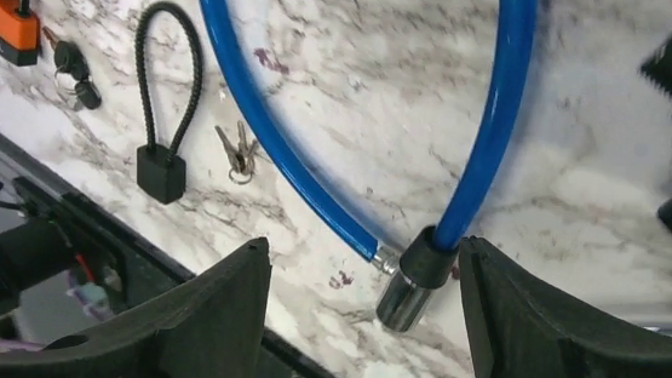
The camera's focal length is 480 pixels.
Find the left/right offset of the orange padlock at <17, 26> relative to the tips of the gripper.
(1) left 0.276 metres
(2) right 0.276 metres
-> (1)
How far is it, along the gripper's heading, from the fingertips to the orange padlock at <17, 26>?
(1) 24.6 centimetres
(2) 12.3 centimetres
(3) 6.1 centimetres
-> (1)
